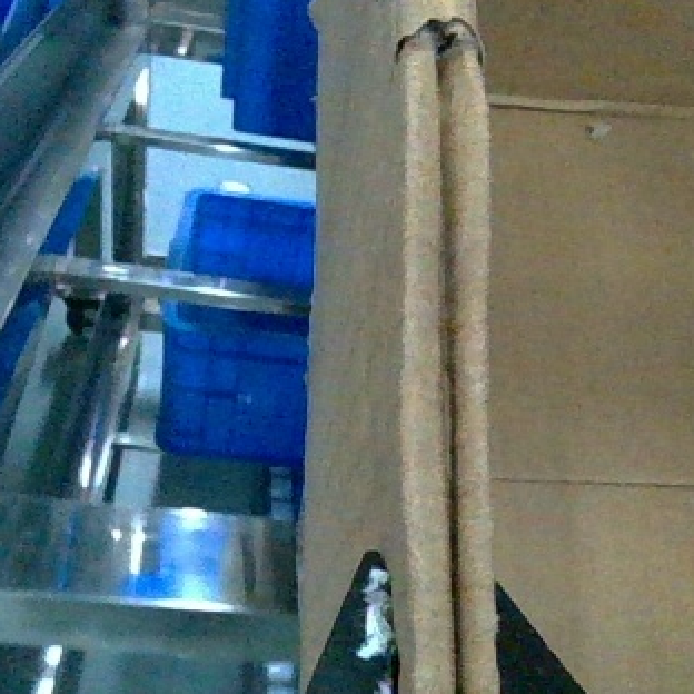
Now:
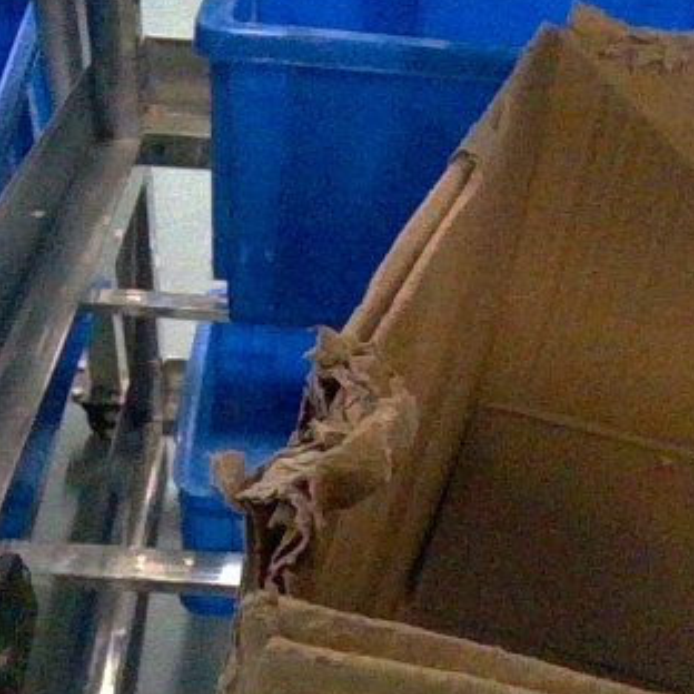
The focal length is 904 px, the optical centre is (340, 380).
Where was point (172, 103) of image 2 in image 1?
[176, 0]
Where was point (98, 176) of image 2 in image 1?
[112, 48]
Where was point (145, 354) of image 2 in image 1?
[128, 248]
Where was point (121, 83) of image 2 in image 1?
out of view
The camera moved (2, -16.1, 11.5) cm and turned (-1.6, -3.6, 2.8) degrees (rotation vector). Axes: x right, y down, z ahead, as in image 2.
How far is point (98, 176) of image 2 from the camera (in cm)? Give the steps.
Same point in image 1: (112, 48)
Lens distortion: small
With the camera's turn undone = (112, 48) rotated by (1.6, 3.6, -2.8) degrees = (153, 34)
Shift in y = 34 - 176 = -142 px
Pixels from centre = 34 - 380 = -346 px
Depth = (focal length × move down - pixels from centre × move ahead) / shift = (904 × (-16.1) - (-346) × 11.5) / (-142) = (-14554.4 - (-3979)) / (-142) = -10575.4 / (-142) = 74.5 cm
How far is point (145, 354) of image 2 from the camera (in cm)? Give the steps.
Same point in image 1: (128, 248)
Lens distortion: small
With the camera's turn undone = (128, 248) rotated by (1.6, 3.6, -2.8) degrees = (180, 233)
Shift in y = 233 - 354 = -121 px
Pixels from centre = 233 - 380 = -147 px
Depth = (focal length × move down - pixels from centre × move ahead) / shift = (904 × (-16.1) - (-147) × 11.5) / (-121) = (-14554.4 - (-1690.5)) / (-121) = -12863.9 / (-121) = 106.3 cm
